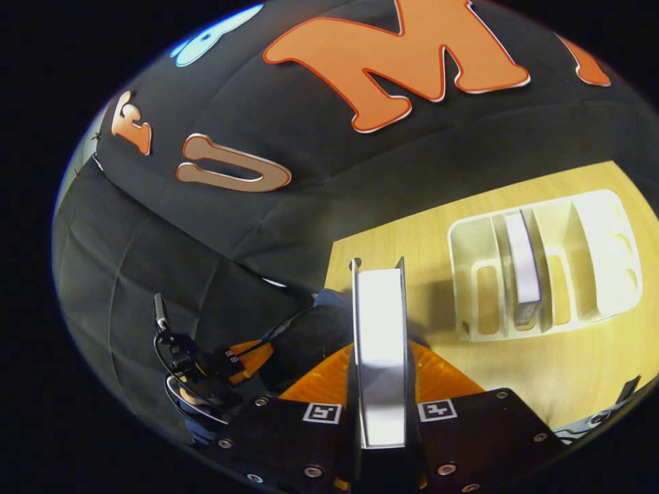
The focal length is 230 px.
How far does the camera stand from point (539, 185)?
1.242 feet

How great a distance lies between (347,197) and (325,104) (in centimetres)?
33.1

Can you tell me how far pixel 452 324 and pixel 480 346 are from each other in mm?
99

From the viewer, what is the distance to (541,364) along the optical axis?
0.739 feet

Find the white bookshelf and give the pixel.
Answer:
(609, 254)

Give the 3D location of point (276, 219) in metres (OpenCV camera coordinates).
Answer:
(-0.185, -0.107, 0.737)

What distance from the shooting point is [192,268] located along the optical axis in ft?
2.52

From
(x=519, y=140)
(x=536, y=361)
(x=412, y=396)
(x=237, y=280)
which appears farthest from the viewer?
(x=237, y=280)

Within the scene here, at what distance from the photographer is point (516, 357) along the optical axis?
11.17 inches

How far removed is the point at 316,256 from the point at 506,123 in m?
0.90

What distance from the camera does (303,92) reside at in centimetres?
29.0

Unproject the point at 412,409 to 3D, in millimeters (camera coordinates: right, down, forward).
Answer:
(28, 73, 60)

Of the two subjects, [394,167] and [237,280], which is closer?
[394,167]

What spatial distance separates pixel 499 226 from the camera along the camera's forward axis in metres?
0.32

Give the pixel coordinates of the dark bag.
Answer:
[317, 329]

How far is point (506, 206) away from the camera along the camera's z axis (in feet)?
1.46

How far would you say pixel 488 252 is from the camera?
404 millimetres

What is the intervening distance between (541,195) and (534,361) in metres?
0.49

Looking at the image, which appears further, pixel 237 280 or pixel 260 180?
pixel 237 280
